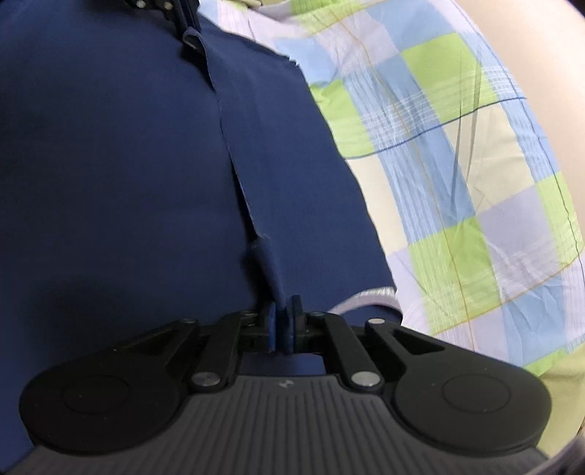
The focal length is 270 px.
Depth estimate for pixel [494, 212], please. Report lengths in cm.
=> 32.6 cm
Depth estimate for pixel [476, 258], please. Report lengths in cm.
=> 32.3 cm
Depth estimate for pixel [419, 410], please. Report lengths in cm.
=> 4.6 cm
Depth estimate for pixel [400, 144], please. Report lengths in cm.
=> 39.9 cm
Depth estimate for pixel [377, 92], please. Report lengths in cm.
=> 42.9 cm
